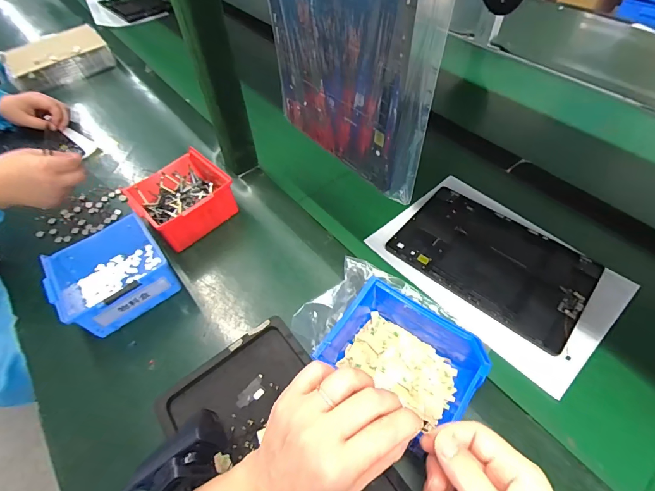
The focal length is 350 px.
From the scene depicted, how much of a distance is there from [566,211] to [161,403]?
610 millimetres

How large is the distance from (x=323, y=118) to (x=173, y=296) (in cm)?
31.5

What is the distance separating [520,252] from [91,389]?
57.5 centimetres

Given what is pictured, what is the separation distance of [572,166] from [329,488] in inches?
28.89

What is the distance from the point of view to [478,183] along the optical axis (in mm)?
572

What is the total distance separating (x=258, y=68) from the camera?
20.23 inches

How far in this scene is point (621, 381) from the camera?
1.233 ft

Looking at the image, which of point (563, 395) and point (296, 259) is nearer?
point (563, 395)

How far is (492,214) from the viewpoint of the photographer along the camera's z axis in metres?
0.525

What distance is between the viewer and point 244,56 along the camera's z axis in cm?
48.5

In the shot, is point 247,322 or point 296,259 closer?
point 247,322

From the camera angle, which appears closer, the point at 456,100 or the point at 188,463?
the point at 188,463

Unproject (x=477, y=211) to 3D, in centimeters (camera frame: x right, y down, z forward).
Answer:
(22.6, -5.2, 53.1)

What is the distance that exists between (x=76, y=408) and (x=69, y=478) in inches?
2.94

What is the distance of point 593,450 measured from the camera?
33.8 cm

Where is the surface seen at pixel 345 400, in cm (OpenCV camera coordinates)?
(1.1, 9.8, 22.2)

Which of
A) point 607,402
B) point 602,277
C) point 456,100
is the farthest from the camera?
point 456,100

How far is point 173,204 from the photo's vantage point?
57.2cm

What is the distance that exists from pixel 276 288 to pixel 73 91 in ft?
4.372

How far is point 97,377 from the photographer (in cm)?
42.2

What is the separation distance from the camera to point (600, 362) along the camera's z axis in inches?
15.23

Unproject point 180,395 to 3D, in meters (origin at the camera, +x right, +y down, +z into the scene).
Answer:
(-0.159, 0.163, 0.380)

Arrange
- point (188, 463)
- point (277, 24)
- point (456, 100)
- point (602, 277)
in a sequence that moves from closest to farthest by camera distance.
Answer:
point (188, 463) < point (277, 24) < point (602, 277) < point (456, 100)
